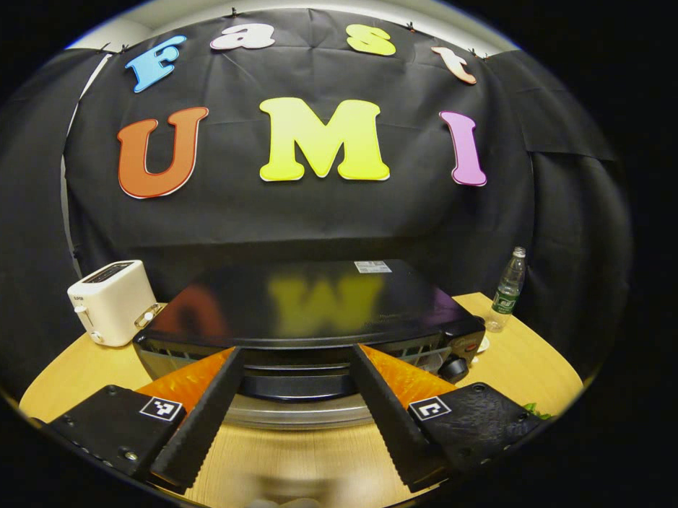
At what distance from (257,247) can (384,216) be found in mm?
320

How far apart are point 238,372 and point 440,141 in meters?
0.72

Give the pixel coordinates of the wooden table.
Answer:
[518, 363]

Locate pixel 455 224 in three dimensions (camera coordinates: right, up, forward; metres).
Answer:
(0.349, 0.098, 0.620)

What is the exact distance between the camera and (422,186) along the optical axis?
1.873 ft

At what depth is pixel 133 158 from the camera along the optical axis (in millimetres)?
381

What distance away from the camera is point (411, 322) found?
0.607ft

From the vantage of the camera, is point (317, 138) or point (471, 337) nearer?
point (471, 337)

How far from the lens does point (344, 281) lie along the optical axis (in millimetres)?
268

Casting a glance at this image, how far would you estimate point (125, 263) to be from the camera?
0.35 metres

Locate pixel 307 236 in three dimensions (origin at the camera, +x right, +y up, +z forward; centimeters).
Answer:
(-7.1, 4.7, 52.9)

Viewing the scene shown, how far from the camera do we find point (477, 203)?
61.9 cm

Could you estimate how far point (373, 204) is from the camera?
55.4 centimetres

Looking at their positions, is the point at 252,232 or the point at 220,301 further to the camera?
the point at 252,232

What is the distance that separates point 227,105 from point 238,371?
0.65 m

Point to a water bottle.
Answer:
[508,290]

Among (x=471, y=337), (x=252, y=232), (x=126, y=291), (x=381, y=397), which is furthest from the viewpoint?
(x=252, y=232)

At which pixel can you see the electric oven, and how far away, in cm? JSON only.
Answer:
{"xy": [310, 319], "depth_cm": 18.6}

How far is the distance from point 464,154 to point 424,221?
0.966ft

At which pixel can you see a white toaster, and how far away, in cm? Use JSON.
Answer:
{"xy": [111, 301], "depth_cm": 25.2}

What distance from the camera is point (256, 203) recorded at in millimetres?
492
